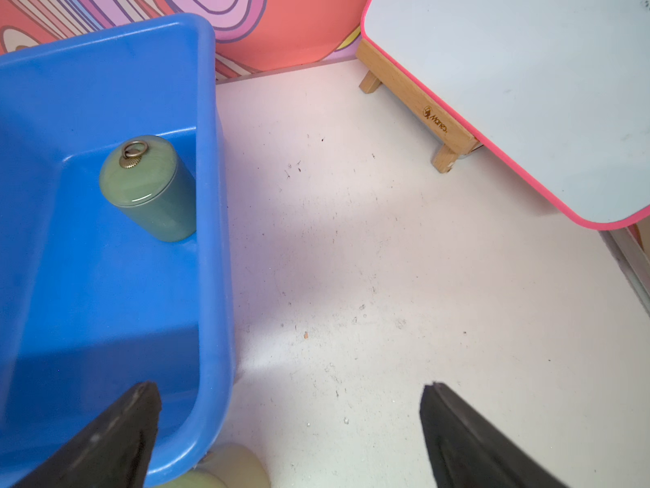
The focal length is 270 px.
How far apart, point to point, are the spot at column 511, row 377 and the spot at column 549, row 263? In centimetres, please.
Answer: 12.2
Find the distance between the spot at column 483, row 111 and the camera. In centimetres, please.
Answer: 30.2
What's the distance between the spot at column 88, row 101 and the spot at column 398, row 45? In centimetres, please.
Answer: 40.1
